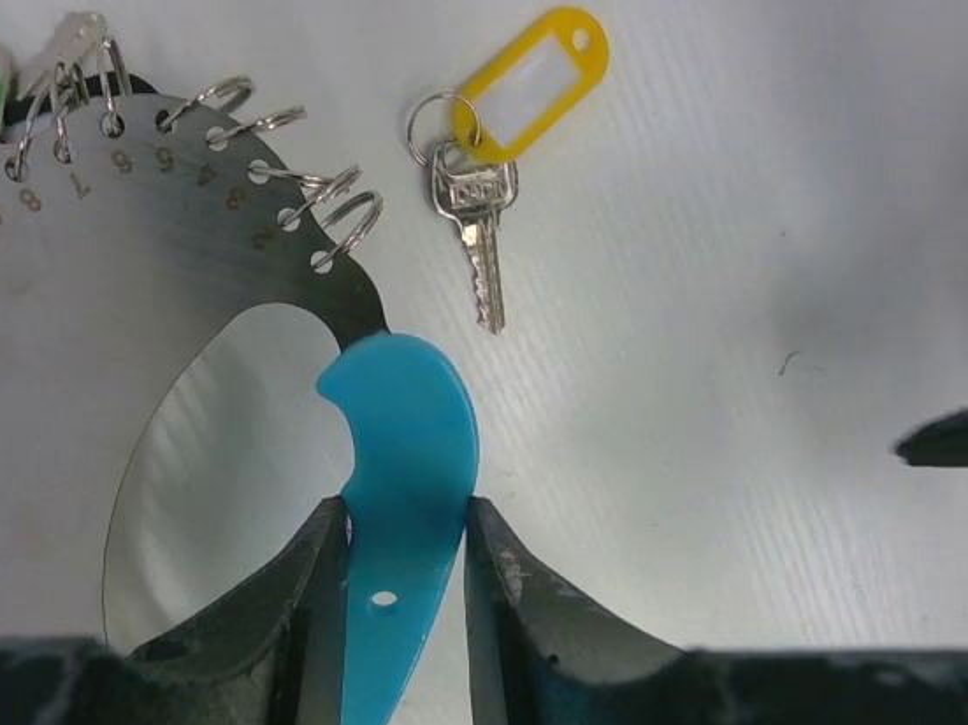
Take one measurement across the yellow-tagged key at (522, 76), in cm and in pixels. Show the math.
Physical span: about 2.2 cm
Endpoints: (502, 53), (559, 117)
Span in pixels = sqrt((559 - 502)^2 + (117 - 53)^2) = 86 px
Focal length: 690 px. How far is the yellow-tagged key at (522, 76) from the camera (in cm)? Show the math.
Distance from the camera = focal length * physical span / span in pixels = 690 * 2.2 / 86 = 17.7 cm
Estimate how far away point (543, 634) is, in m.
0.076
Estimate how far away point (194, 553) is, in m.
0.192
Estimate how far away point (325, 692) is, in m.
0.095
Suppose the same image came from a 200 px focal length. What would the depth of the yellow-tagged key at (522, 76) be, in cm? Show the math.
Distance from the camera = focal length * physical span / span in pixels = 200 * 2.2 / 86 = 5.1 cm
